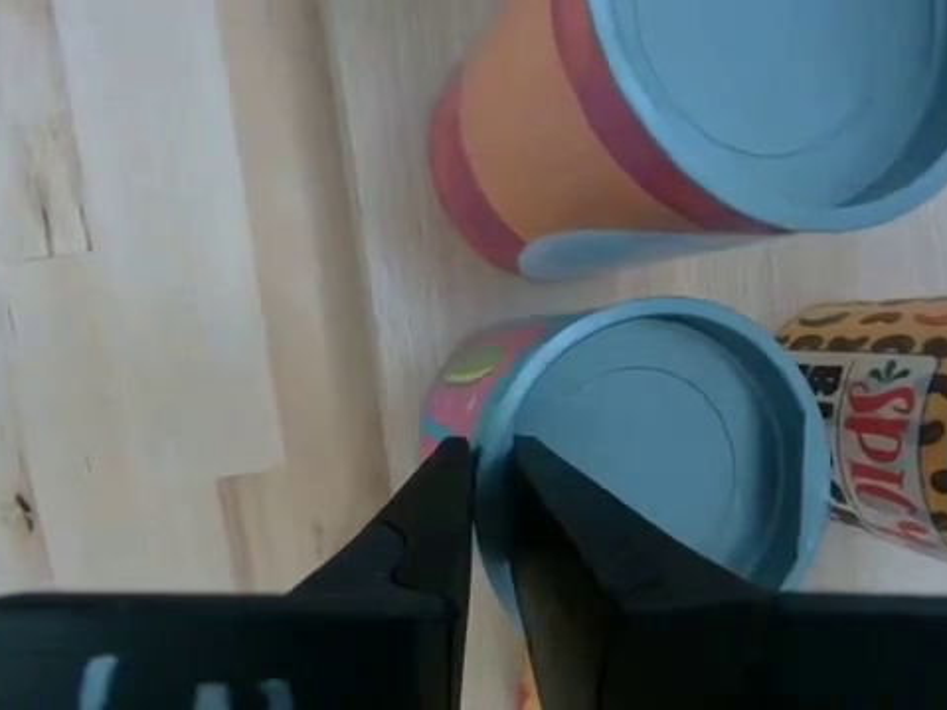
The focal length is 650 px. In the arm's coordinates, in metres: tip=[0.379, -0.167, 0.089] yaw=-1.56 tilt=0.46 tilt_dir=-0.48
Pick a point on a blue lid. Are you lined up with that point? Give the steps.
Blue lid: at (817, 103)
Spot straight below the gripper: (394, 431)
Offset right in the image ~ 0.039 m
Offset up in the image ~ 0.054 m
Image right, in the arm's axes = (cos(yaw), sin(yaw)) = (cos(-1.56), sin(-1.56)) = (0.011, -1.000)
Image up, in the arm's axes = (-sin(yaw), cos(yaw)) = (1.000, 0.011)
Move = offset right * image right + offset up * image up = 0.039 * (0.011, -1.000) + 0.054 * (1.000, 0.011) = (0.054, -0.038) m
Target = tip + move = (0.379, -0.167) + (0.054, -0.038) = (0.433, -0.205) m
Length of the move = sqrt(0.054**2 + (-0.038)**2) = 0.066 m
Lined up (within 0.02 m)? 0.066 >= 0.02, so no
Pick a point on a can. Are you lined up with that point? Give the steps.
Can: at (926, 370)
Spot straight below the gripper: (394, 431)
Offset right in the image ~ 0.097 m
Offset up in the image ~ 0.017 m
Image right, in the arm's axes = (cos(yaw), sin(yaw)) = (cos(-1.56), sin(-1.56)) = (0.011, -1.000)
Image up, in the arm's axes = (-sin(yaw), cos(yaw)) = (1.000, 0.011)
Move = offset right * image right + offset up * image up = 0.097 * (0.011, -1.000) + 0.017 * (1.000, 0.011) = (0.018, -0.097) m
Target = tip + move = (0.379, -0.167) + (0.018, -0.097) = (0.397, -0.264) m
Length of the move = sqrt(0.018**2 + (-0.097)**2) = 0.099 m
Lined up (within 0.02 m)? 0.099 >= 0.02, so no
